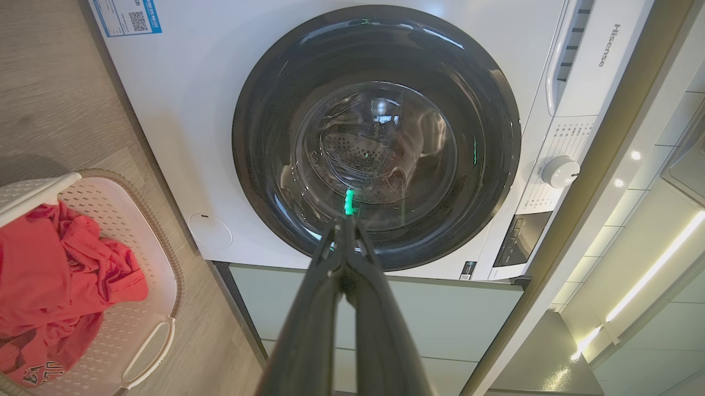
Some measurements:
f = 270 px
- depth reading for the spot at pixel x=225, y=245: 26.6 inches.
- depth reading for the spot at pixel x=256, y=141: 18.1 inches.
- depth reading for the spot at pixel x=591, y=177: 17.5 inches.
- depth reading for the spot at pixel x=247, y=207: 23.1 inches.
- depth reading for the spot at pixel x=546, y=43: 13.6 inches.
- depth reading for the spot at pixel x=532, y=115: 15.7 inches.
